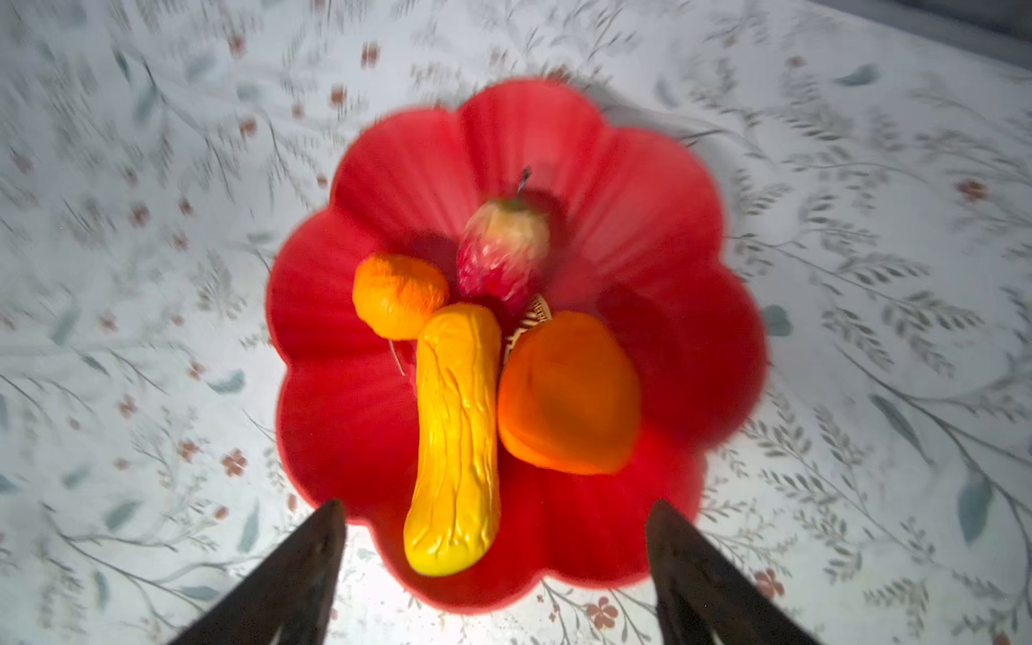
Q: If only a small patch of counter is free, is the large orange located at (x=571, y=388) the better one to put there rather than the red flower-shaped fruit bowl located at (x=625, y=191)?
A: Yes.
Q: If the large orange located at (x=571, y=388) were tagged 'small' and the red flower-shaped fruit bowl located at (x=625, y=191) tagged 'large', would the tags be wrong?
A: No.
